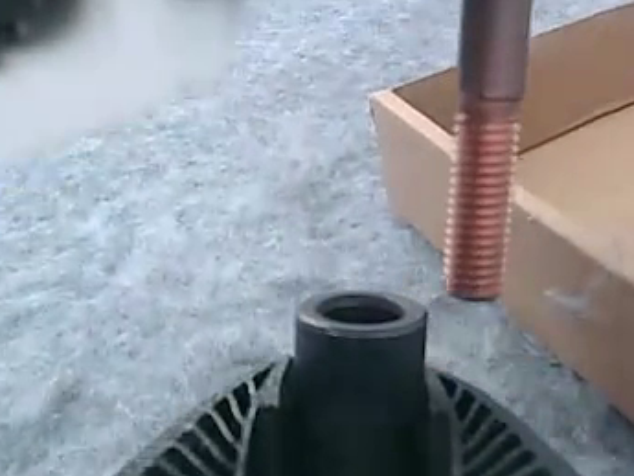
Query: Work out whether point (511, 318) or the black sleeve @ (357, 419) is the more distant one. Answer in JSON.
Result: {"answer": "point (511, 318)"}
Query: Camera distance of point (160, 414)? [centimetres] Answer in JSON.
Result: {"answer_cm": 20.5}
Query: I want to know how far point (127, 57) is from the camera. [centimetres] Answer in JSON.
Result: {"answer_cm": 6.2}
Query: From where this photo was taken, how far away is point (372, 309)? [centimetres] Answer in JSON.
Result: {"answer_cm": 12.3}
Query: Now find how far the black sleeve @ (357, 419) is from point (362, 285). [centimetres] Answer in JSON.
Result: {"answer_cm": 12.0}
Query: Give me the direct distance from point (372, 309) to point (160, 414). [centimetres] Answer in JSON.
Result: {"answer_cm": 9.9}
